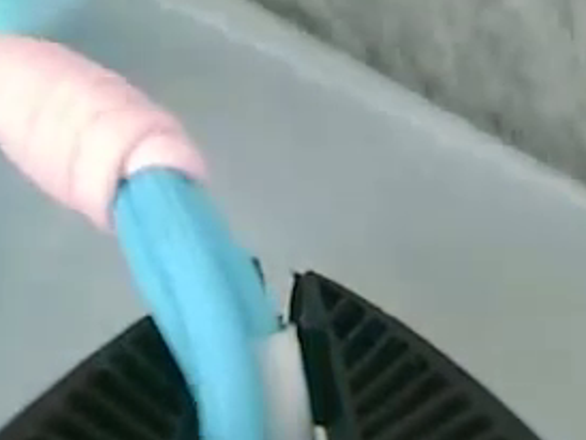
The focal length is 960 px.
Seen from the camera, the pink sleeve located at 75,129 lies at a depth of 4.7 in.
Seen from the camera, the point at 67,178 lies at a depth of 4.7 in.
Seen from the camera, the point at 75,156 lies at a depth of 4.7 in.
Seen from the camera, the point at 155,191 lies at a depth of 4.5 in.
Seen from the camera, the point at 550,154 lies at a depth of 7.7 in.
